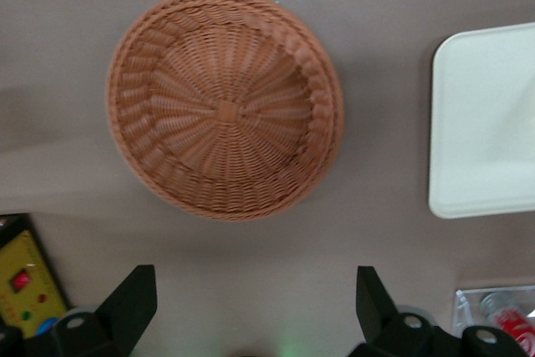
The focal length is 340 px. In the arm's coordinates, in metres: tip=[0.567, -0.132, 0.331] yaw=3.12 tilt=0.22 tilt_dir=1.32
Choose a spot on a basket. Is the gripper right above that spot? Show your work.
Basket: at (225, 104)
Where the gripper would land: (285, 113)
Offset right in the image ≈ -0.082 m
Offset up in the image ≈ 0.012 m
Image right, in the arm's axes = (cos(yaw), sin(yaw)) = (cos(3.12), sin(3.12)) = (-1.000, 0.022)
Image up, in the arm's axes = (-sin(yaw), cos(yaw)) = (-0.022, -1.000)
Move = offset right × image right + offset up × image up = -0.082 × (-1.000, 0.022) + 0.012 × (-0.022, -1.000) = (0.082, -0.014) m
New position = tip + move = (0.567, -0.132) + (0.082, -0.014) = (0.649, -0.146) m
Distance to move = √(0.082² + (-0.014)²) = 0.083 m
Lined up (within 0.02 m)? 0.083 ≥ 0.02, so no
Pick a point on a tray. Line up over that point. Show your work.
Tray: at (485, 122)
Where the gripper would land: (285, 113)
Offset right in the image ≈ 0.270 m
Offset up in the image ≈ -0.012 m
Image right, in the arm's axes = (cos(yaw), sin(yaw)) = (cos(3.12), sin(3.12)) = (-1.000, 0.022)
Image up, in the arm's axes = (-sin(yaw), cos(yaw)) = (-0.022, -1.000)
Move = offset right × image right + offset up × image up = 0.270 × (-1.000, 0.022) + (-0.012) × (-0.022, -1.000) = (-0.270, 0.018) m
New position = tip + move = (0.567, -0.132) + (-0.270, 0.018) = (0.297, -0.114) m
Distance to move = √((-0.270)² + 0.018²) = 0.271 m
Lined up before the move (within 0.02 m)? 0.271 ≥ 0.02, so no
